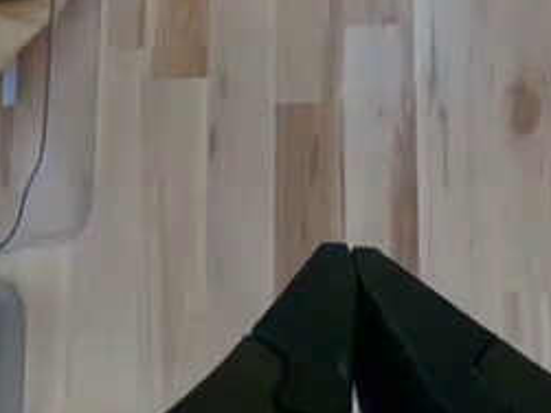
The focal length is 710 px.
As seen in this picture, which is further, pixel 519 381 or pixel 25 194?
pixel 25 194

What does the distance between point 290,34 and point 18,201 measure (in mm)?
213

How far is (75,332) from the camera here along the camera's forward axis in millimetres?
466

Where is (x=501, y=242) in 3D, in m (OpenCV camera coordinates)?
(0.136, 0.021, 0.428)

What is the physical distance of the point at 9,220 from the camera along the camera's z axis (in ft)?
1.57

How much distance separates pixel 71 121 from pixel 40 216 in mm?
66

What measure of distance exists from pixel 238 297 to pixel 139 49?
17.6cm

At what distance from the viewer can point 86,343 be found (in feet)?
1.52

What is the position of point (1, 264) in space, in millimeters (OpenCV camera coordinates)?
(-183, 38, 477)

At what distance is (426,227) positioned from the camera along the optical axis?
436 millimetres

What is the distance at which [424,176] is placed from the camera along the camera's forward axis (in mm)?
438

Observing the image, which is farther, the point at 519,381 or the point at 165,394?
the point at 165,394

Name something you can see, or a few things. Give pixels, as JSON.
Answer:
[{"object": "clear tray", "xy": [47, 196]}]

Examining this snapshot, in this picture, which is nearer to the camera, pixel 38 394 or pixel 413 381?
pixel 413 381

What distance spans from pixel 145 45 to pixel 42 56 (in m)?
0.07

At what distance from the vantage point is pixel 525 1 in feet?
1.42

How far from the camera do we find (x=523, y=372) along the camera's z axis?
0.226 feet

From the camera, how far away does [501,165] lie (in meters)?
0.43
